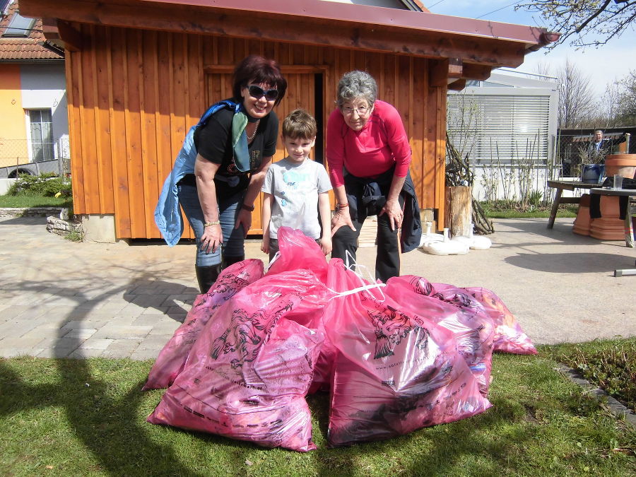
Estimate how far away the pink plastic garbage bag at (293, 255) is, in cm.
261.3
